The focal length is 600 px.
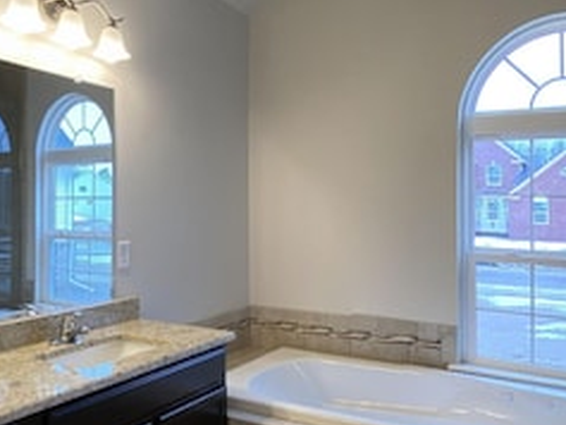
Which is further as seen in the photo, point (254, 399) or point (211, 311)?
point (211, 311)

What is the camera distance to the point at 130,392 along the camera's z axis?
1915mm

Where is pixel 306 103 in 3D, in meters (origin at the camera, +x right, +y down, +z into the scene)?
(0.13, -0.62, 3.61)

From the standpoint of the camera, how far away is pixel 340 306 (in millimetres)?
3477

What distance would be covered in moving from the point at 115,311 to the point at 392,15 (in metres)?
2.15

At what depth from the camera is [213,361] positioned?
239 centimetres

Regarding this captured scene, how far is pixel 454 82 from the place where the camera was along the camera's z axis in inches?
126

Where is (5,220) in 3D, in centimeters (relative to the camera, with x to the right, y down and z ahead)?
(-107, 4, 224)

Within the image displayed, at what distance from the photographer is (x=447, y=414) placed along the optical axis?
3.00 meters

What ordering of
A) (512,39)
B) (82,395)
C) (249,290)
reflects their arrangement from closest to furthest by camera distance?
1. (82,395)
2. (512,39)
3. (249,290)

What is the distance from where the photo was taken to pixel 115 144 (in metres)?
2.73

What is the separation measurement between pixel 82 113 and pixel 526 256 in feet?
7.44

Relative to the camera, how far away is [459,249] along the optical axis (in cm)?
321

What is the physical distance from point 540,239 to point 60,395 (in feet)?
8.04

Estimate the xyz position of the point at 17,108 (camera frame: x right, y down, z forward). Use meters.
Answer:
(-1.04, -0.39, 2.32)

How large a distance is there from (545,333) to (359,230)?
109cm

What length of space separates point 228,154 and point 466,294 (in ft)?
5.10

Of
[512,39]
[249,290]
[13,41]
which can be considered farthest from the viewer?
[249,290]

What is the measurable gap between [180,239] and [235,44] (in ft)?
4.19

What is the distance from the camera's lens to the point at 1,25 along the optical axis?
7.34 feet

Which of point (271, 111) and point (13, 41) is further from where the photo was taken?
point (271, 111)

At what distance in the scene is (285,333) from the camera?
3611mm

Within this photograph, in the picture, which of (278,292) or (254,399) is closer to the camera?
(254,399)
